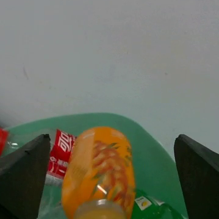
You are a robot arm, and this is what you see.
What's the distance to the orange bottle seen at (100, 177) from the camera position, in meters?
about 0.183m
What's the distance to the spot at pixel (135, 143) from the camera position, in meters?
about 0.289m
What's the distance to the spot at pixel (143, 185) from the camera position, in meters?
about 0.291m
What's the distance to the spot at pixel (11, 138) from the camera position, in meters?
about 0.265m
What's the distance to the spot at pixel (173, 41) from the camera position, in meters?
about 0.266m
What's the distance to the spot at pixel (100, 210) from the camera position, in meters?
about 0.162m
